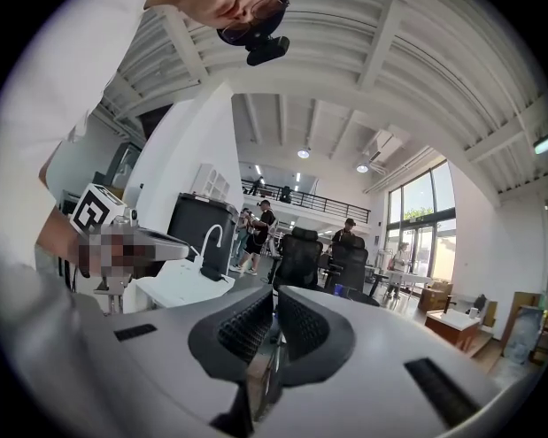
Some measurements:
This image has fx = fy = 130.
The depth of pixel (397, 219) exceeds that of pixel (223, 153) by 1.33 m.
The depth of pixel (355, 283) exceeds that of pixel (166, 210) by 0.48 m.
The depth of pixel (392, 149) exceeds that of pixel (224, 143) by 0.75 m.
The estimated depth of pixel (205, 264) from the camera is 1.09 m.
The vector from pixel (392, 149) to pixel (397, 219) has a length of 2.77 m.
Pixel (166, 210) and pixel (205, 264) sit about 0.58 m from each other.
